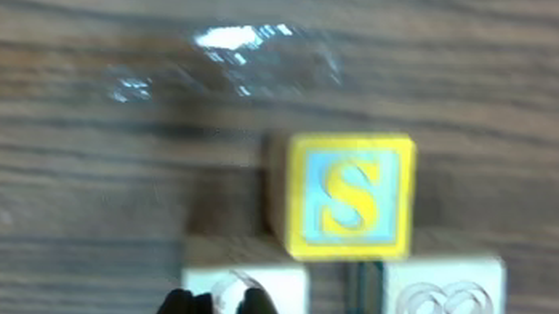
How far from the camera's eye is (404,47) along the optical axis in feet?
0.521

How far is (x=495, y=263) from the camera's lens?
14.0cm

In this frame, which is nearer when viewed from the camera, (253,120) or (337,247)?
(337,247)

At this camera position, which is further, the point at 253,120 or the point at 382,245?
the point at 253,120

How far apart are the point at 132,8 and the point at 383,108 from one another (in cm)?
7.9

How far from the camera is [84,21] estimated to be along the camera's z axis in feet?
0.463

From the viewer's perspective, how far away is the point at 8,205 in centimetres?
14.4

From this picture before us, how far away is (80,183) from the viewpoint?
0.147 metres

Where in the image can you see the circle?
[271,311]

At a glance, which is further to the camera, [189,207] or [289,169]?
[189,207]

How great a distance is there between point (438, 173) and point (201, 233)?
74 millimetres

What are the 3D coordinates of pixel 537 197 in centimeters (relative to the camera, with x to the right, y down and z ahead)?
(7.8, 1.2, 17.3)

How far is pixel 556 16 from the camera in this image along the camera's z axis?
0.544 feet

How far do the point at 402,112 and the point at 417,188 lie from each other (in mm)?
23

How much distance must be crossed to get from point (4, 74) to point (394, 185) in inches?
4.36

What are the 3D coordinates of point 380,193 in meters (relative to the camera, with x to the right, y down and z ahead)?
(0.024, 0.009, 0.131)

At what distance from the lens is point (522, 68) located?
16.6cm

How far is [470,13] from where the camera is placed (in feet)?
0.528
